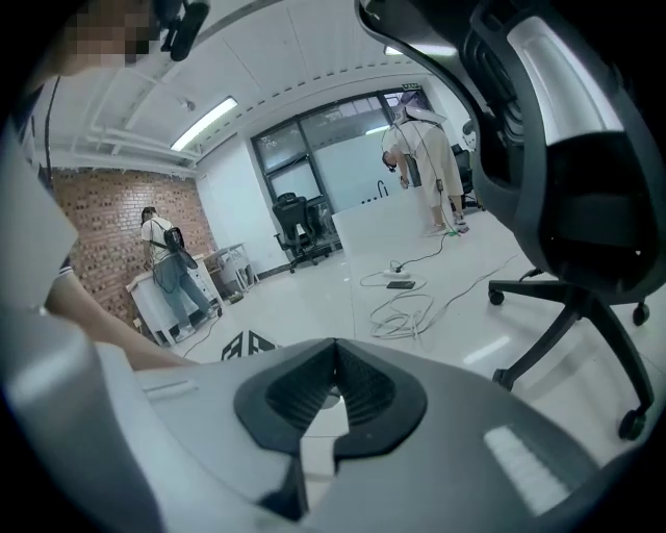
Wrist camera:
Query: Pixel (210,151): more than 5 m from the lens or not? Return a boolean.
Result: False
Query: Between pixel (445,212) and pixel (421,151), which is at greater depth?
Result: Pixel (445,212)
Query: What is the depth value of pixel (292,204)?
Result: Around 2.05 m
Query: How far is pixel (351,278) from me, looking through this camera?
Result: Around 1.26 m
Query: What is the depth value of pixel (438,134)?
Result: Around 1.08 m
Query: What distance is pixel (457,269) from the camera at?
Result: Around 0.79 m
